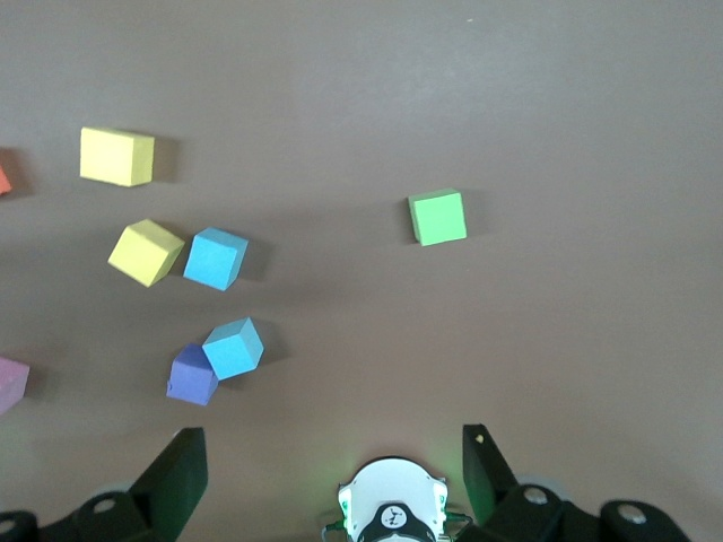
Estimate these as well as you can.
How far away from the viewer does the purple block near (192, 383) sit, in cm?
63.2
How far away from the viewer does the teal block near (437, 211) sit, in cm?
55.4
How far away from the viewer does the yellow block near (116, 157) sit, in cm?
53.8
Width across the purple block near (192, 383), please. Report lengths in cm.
6.5
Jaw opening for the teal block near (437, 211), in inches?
2.5
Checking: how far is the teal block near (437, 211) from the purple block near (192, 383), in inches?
16.7
